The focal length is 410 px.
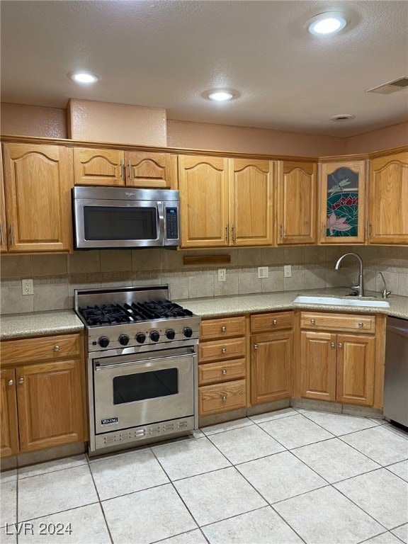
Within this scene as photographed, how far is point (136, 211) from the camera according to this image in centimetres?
299

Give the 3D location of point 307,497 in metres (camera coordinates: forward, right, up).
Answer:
(2.30, 0.58, -1.26)

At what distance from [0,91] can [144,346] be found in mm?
1947

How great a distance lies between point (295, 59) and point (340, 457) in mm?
2490

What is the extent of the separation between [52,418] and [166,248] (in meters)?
1.45

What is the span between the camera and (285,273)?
13.2 ft

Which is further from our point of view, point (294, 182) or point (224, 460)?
point (294, 182)

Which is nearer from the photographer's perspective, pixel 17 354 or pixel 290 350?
pixel 17 354

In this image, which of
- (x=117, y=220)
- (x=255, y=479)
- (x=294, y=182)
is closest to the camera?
(x=255, y=479)

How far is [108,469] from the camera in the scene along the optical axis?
2.60 metres

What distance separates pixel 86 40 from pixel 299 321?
248 centimetres

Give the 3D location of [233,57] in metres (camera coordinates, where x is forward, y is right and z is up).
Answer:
(2.28, 0.16, 1.19)

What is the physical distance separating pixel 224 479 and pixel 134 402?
30.1 inches

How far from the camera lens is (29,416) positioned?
2.61m

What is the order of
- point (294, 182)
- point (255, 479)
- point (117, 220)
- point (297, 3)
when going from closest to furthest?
point (297, 3) < point (255, 479) < point (117, 220) < point (294, 182)

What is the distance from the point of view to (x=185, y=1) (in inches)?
68.2

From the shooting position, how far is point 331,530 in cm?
204

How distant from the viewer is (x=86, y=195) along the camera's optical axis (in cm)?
283

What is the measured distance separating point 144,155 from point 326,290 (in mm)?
2212

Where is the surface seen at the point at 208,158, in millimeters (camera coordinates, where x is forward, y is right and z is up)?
(3291, 37, 911)

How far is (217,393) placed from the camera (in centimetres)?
313

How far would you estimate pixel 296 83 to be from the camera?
106 inches

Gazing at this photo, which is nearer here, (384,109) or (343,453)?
(343,453)
